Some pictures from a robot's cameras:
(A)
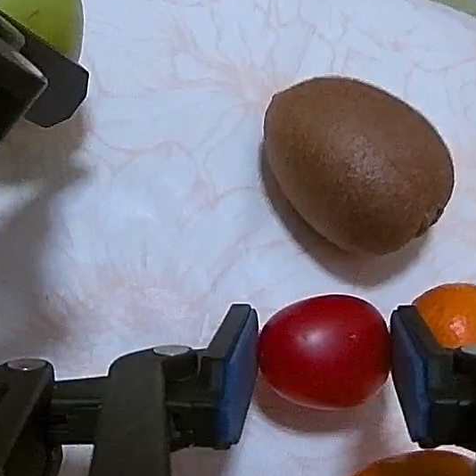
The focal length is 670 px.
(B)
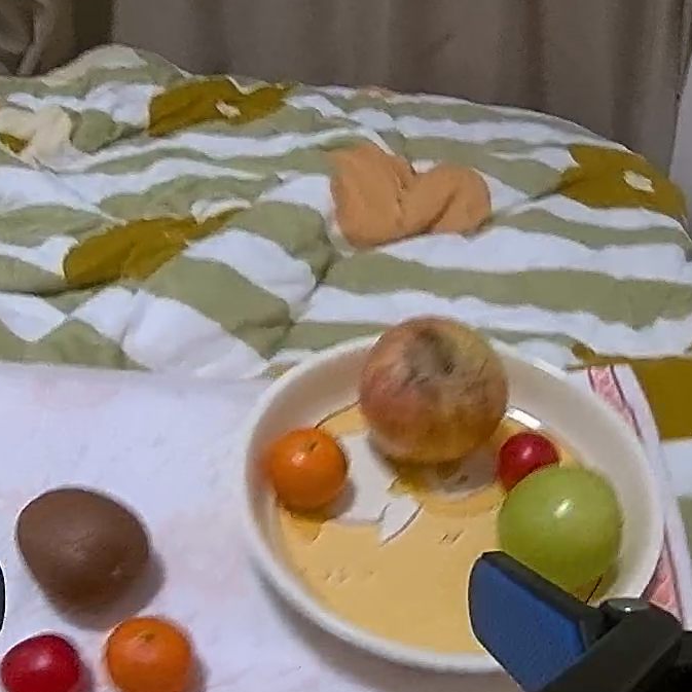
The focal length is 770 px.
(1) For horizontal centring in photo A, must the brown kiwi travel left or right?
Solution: Left.
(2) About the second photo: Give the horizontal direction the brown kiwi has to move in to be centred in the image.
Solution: Right.
